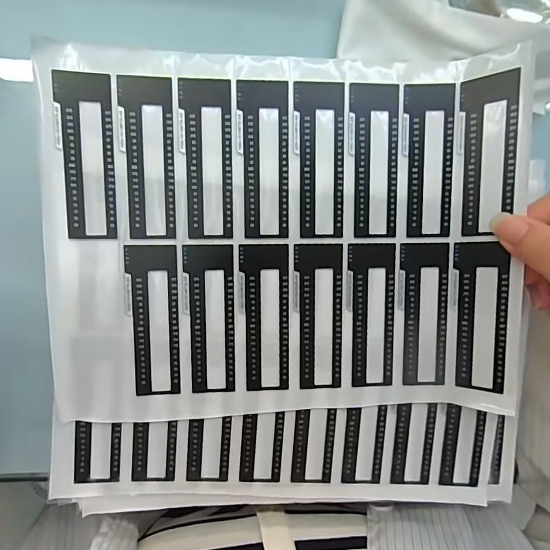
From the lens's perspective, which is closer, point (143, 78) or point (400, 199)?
point (143, 78)

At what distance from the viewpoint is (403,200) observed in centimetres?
25.5

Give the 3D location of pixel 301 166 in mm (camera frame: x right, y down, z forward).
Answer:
(14, -61, 245)

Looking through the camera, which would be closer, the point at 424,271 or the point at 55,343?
the point at 55,343

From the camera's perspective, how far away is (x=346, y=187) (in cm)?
24.9

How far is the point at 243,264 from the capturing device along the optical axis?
0.794ft

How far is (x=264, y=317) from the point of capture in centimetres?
24.4

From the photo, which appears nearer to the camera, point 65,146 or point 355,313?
point 65,146

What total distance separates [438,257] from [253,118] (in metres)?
0.137

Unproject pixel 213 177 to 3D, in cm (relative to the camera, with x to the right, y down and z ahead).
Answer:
(-3.6, -5.4, 23.8)

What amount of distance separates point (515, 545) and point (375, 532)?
3.58 inches

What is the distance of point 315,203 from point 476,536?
0.818 feet

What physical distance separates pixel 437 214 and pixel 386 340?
0.267 ft

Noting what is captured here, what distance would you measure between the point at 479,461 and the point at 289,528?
0.435ft

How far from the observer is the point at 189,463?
242 millimetres

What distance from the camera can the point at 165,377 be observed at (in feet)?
0.777

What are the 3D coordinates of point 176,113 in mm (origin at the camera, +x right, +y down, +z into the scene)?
(-55, -89, 233)

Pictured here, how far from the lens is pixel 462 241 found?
0.253 metres

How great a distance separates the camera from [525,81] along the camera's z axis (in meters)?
0.235

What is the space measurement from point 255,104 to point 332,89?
4.6 centimetres

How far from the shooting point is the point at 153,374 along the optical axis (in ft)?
0.773
